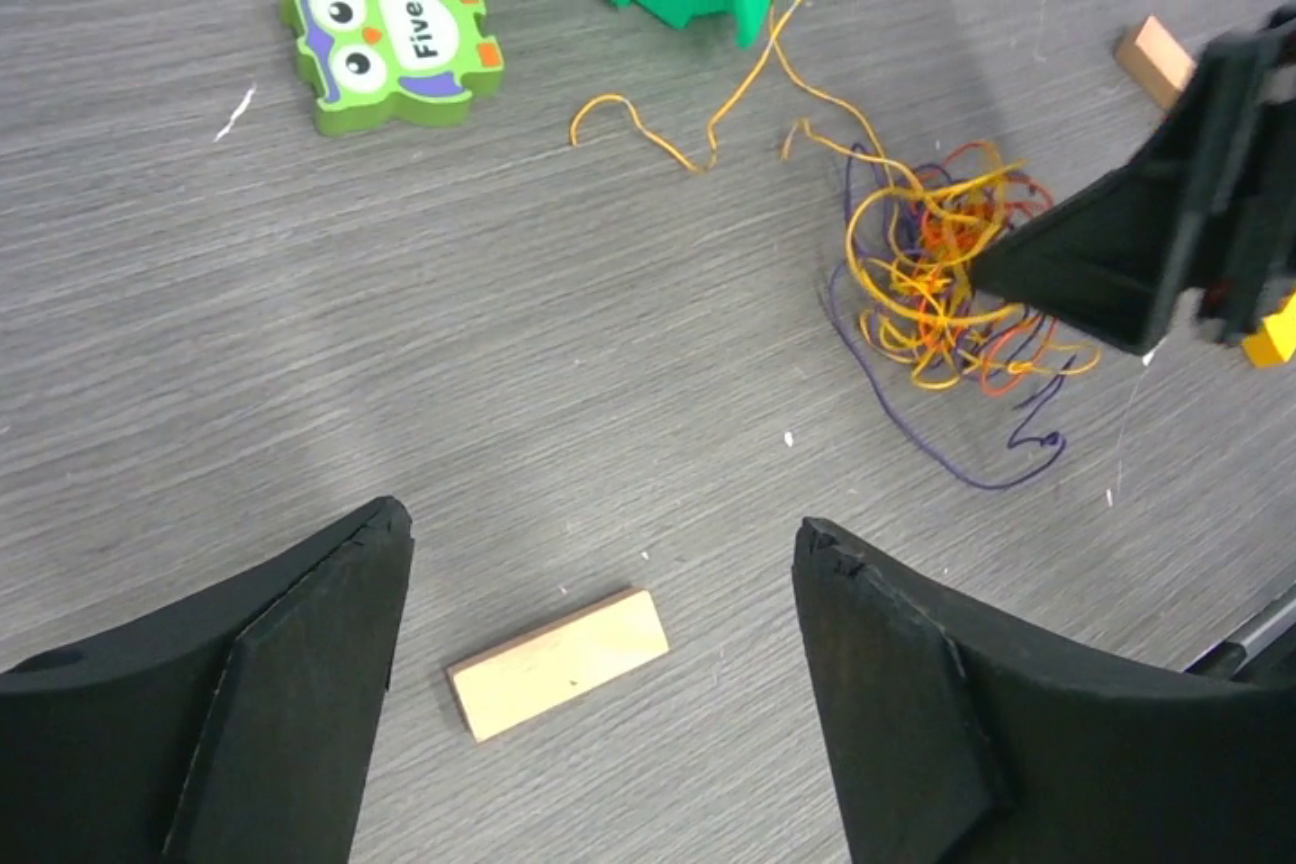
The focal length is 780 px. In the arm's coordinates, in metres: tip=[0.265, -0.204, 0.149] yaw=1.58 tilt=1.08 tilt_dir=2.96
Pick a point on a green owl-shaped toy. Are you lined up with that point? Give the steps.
Green owl-shaped toy: pixel (400, 58)
Going straight down, the gripper lands at: (476, 550)
Gap right in the picture ~ -0.036 m
Gap up in the picture ~ 0.170 m
Picture right, in the arm's axes = (cos(yaw), sin(yaw)) = (cos(1.58), sin(1.58)) = (-0.009, 1.000)
Picture up, in the arm's axes = (-sin(yaw), cos(yaw)) = (-1.000, -0.009)
Move = gap right * picture right + gap up * picture up = -0.036 * (-0.009, 1.000) + 0.170 * (-1.000, -0.009) = (-0.170, -0.038) m
Target = tip + move = (0.265, -0.204) + (-0.170, -0.038) = (0.095, -0.242) m
Length of the move = sqrt((-0.170)**2 + (-0.038)**2) = 0.174 m
Lined up (within 0.02 m)? 0.174 >= 0.02, so no
